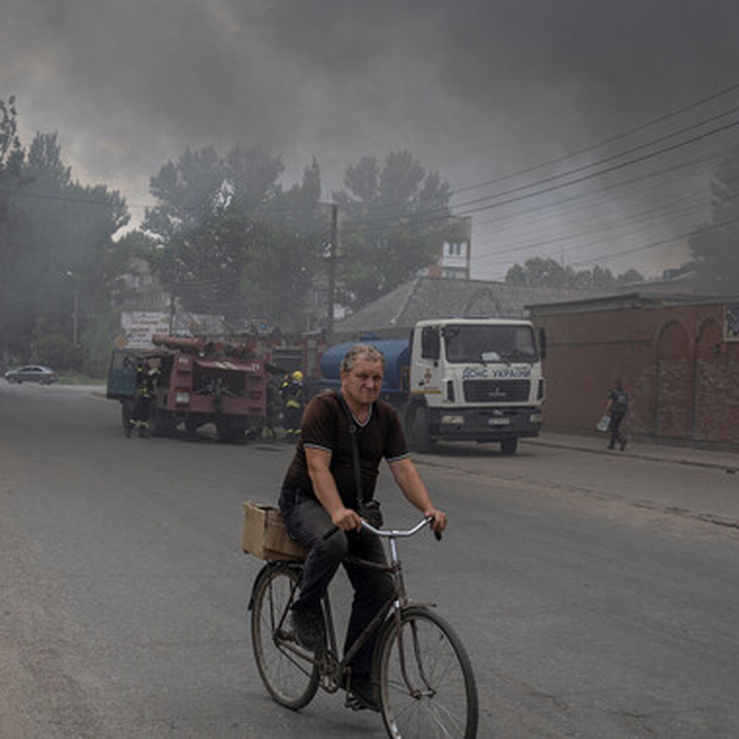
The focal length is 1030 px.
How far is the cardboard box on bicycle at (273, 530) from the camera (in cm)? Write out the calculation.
Endpoints: (241, 548), (305, 549)
Physical span ≈ 29.4 cm
Span in the image = √((305 - 241)² + (549 - 548)²) = 64 px
Distance from the camera = focal length × physical span / span in the image = 1030 × 29.4 / 64 = 473.2 cm
